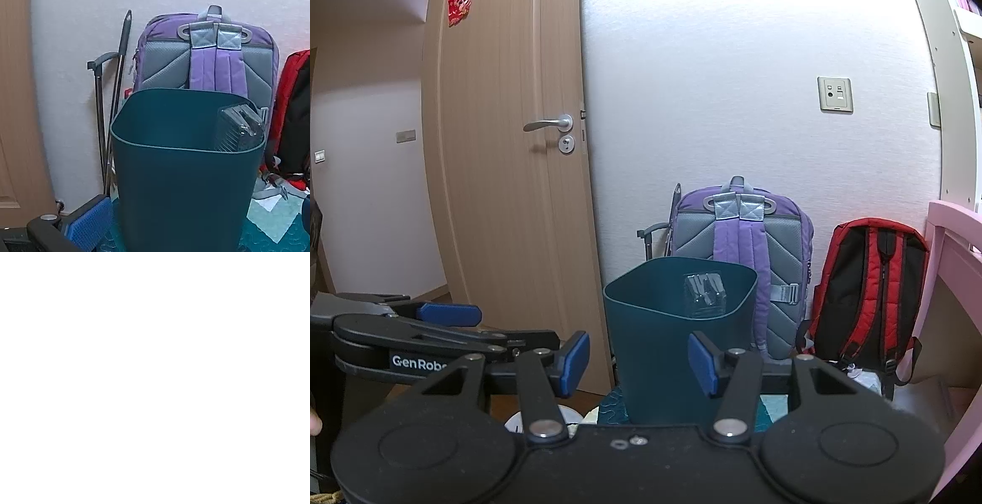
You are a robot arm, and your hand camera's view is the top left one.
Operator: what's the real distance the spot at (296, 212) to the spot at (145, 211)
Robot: 42.0 centimeters
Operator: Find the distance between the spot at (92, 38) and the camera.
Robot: 81.1 centimeters
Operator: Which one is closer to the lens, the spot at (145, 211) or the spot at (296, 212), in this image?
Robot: the spot at (145, 211)
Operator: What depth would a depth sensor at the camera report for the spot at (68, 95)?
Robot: 89.1 centimeters
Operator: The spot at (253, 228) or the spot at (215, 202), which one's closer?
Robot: the spot at (215, 202)
